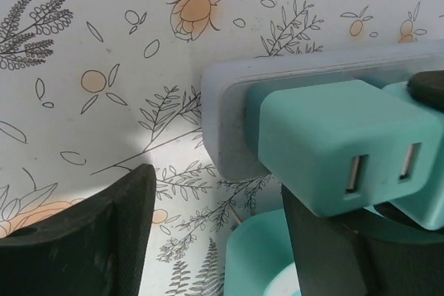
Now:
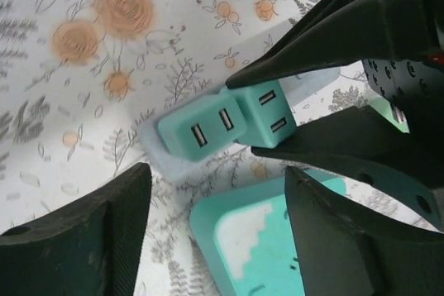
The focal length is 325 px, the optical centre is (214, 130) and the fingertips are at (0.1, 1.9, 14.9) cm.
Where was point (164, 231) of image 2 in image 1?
[184, 228]
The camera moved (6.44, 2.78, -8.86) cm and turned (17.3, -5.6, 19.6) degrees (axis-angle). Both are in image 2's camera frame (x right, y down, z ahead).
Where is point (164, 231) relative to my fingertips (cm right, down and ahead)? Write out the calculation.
Match in image 1: (184, 228)
Lens distortion: small
With the camera's turn undone = (184, 228) rotated by (-17.3, 5.6, -19.6) degrees = (272, 348)
Shift in y = 348 − 231 = 117 px
Pixels from centre = 348 − 130 = 218 px
Depth = (focal length × move down − pixels from centre × move ahead) / shift = (325 × 2.78 − 218 × (-8.86)) / 117 = (903.5 − (-1931.48)) / 117 = 2834.98 / 117 = 24.2 cm
Right of the camera = (x − centre x) × depth / focal length = (164 − 214) × 24.2 / 325 = -3.7 cm
Down from the camera = (y − centre y) × depth / focal length = (231 − 130) × 24.2 / 325 = 7.5 cm
Offset = (right, down, depth) − fingertips = (-3.7, 7.5, 24.2) − (0.1, 1.9, 14.9) = (-3.8, 5.6, 9.3) cm
Between the fingers? no
